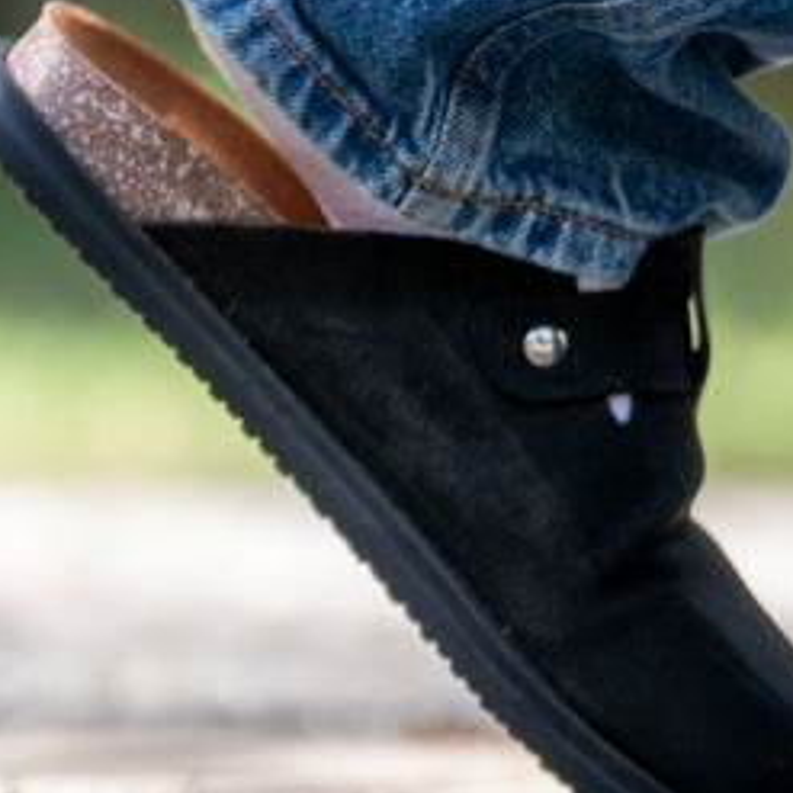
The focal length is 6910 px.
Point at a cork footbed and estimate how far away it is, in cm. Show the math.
Pixel: (187, 113)
Opposite edges: (49, 1), (325, 226)
Size in the image = sqrt((325 - 49)^2 + (226 - 1)^2) = 356 px
Real size ≈ 8.3 cm
Depth = focal length * real size / size in the image = 6910 * 8.3 / 356 = 161.1 cm
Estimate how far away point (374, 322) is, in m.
1.587
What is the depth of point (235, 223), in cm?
158.8
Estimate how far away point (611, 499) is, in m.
1.593
